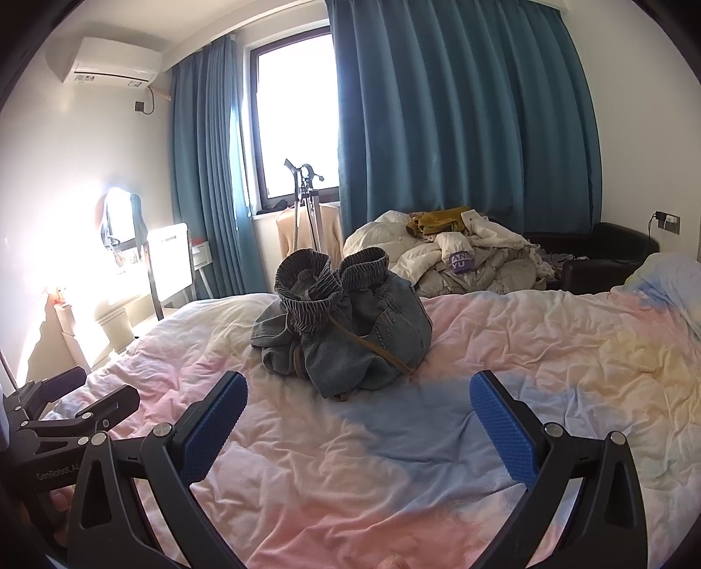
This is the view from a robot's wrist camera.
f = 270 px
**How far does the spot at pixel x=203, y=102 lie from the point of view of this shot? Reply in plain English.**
It's 134.3 cm away.

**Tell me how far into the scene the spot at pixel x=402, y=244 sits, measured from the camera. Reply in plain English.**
It's about 118.8 cm away.

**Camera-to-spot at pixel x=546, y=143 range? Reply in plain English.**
I'd estimate 112.3 cm.

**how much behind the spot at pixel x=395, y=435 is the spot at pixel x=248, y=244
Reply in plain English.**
It's 139.7 cm deeper.

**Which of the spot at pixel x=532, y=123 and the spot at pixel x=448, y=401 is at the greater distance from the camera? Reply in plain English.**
The spot at pixel x=532, y=123 is the more distant one.

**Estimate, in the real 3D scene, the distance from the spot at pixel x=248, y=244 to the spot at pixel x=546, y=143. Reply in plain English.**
Around 204.1 cm.

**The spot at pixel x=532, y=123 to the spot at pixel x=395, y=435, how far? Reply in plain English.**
approx 174.0 cm

